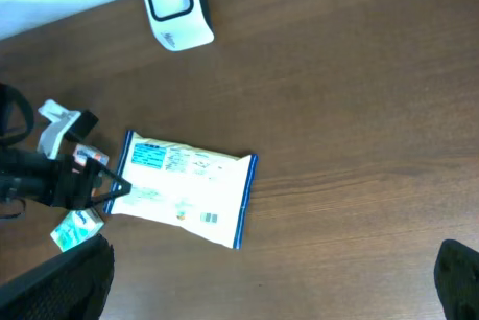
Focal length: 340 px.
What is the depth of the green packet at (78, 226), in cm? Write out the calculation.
Real size ≈ 7.8 cm
Edge pixels: (57, 243), (96, 213)
Size in the image = √((96 − 57)² + (243 − 213)²) = 49 px
Distance from the camera = focal length × real size ÷ size in the image = 340 × 7.8 ÷ 49 = 54.1 cm
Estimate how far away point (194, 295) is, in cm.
51.0
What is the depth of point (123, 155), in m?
0.552
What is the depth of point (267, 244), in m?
0.497
